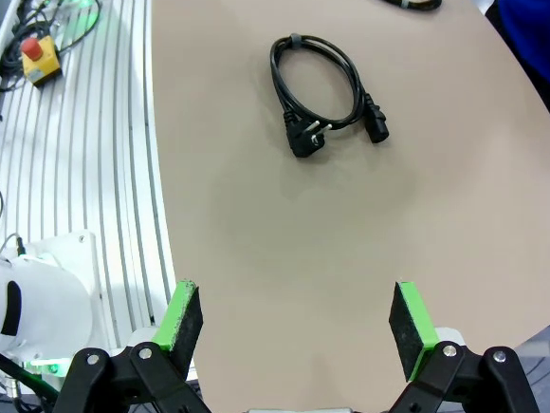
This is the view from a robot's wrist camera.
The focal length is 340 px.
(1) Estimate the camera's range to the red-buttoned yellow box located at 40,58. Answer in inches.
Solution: 21.2 in
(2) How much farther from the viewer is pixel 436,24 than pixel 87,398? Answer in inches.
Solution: 15.6 in
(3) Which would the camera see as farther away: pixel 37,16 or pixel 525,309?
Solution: Pixel 37,16
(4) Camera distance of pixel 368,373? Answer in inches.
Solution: 11.7 in
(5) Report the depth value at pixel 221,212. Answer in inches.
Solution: 13.7 in
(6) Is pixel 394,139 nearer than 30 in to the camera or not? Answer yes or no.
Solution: Yes
